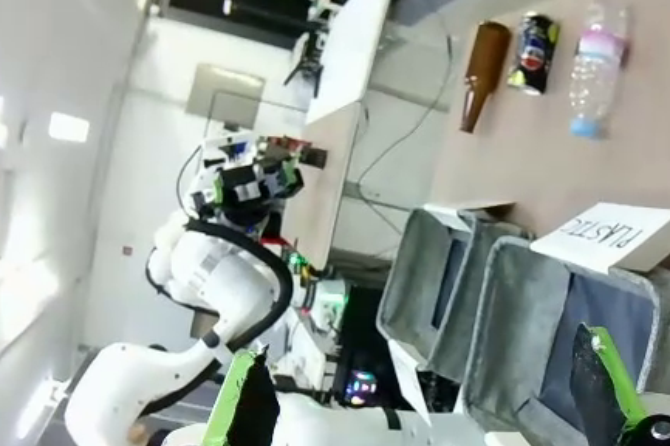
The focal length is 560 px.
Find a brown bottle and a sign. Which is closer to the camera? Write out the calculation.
Brown bottle: pixel (492, 41), depth ≈ 88.7 cm
Sign: pixel (630, 237), depth ≈ 46.2 cm
Compare the depths: 46.2 < 88.7
Answer: sign
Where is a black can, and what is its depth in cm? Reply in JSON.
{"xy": [537, 33], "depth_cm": 76.2}
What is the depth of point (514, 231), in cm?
73.0
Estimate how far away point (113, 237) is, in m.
5.063
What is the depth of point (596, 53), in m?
0.619
